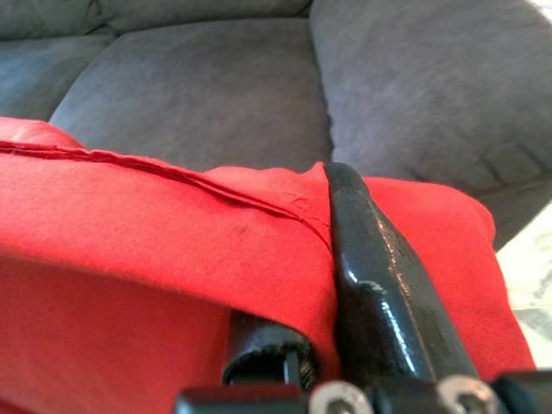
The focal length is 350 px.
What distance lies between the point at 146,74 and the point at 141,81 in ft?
0.071

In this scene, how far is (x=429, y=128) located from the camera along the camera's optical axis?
0.332m

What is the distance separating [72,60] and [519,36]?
77.4cm

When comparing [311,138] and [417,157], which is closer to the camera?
[417,157]

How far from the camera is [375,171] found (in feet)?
1.194

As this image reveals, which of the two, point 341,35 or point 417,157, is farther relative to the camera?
point 341,35

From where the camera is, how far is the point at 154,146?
1.604ft

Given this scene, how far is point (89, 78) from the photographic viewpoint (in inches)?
25.12

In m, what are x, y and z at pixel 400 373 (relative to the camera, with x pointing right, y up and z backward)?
(0.022, -0.031, -0.062)

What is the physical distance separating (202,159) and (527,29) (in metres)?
0.396

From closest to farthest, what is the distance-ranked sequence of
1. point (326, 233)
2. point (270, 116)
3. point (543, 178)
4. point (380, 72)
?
point (326, 233) → point (543, 178) → point (380, 72) → point (270, 116)

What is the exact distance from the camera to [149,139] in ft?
1.628

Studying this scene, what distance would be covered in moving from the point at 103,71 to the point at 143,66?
0.285 feet

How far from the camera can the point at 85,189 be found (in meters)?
0.062

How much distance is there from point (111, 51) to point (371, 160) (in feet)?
2.068

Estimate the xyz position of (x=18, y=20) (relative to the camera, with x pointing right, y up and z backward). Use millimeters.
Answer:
(-591, 416, -808)

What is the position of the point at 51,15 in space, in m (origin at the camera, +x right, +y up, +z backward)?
(-0.514, 0.425, -0.803)

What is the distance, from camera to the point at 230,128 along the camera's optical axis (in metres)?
0.490

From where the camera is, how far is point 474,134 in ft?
1.032

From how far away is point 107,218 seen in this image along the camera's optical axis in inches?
2.29

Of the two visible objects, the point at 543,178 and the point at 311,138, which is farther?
the point at 311,138

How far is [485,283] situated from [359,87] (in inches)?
15.11

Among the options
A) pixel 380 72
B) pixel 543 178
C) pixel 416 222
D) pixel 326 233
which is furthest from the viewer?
pixel 380 72
